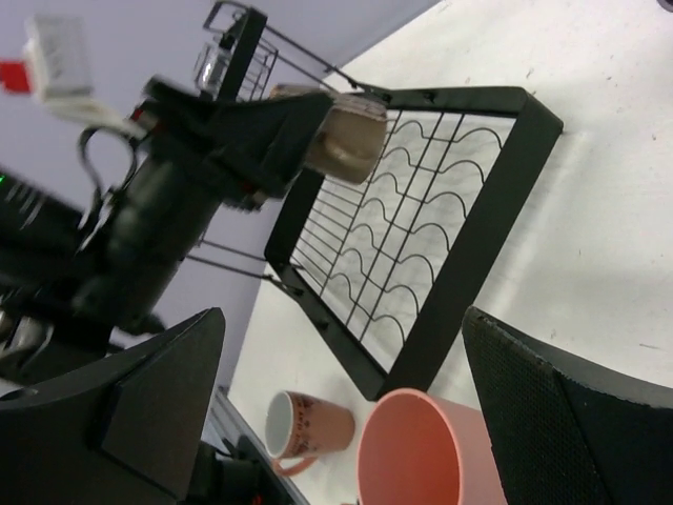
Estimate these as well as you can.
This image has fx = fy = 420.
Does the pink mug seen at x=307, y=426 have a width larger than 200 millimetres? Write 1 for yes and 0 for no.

0

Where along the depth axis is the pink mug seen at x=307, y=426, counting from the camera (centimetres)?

around 42.8 centimetres

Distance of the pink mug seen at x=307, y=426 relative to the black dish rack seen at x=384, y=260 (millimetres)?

around 198 millimetres

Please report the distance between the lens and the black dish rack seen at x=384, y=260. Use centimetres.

around 47.8 centimetres

